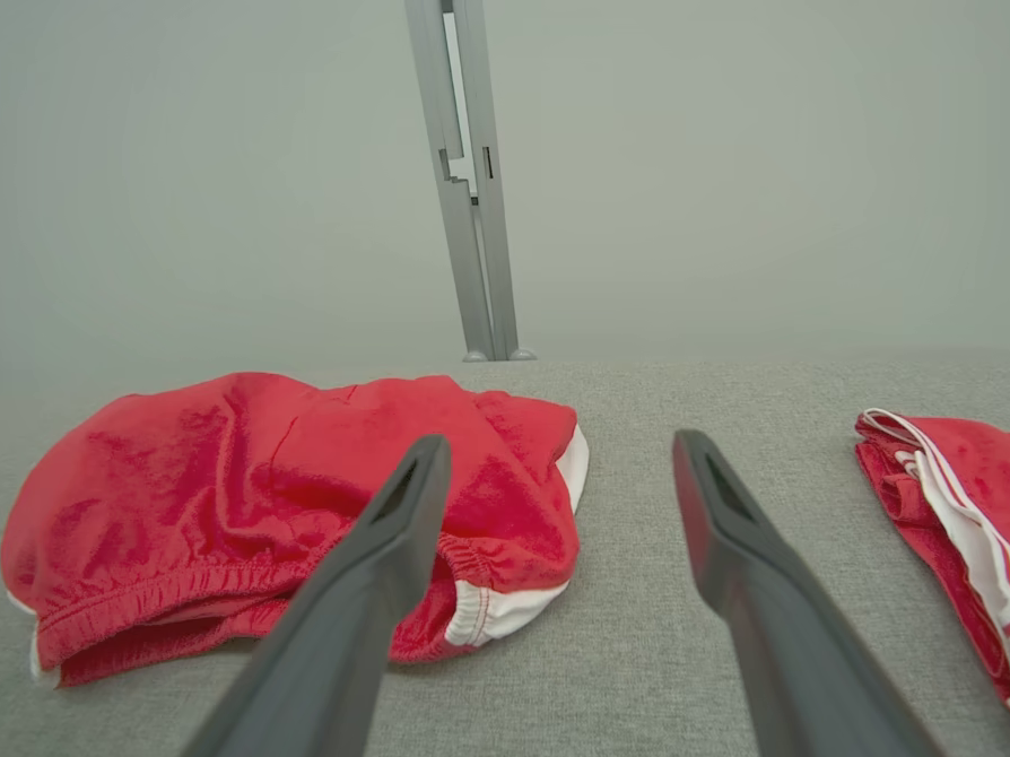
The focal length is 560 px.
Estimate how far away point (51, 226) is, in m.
0.755
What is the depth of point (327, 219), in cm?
71.6
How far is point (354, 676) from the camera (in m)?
0.067
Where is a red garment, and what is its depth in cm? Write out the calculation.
Position in the image: (186, 504)
Edge pixels: (3, 540), (574, 500)
Size in pixels = √((574 - 3)² + (540 - 500)²) = 572 px
Actual size ≈ 24.8 cm
Depth = focal length × actual size / size in pixels = 560 × 24.8 / 572 = 24.3 cm
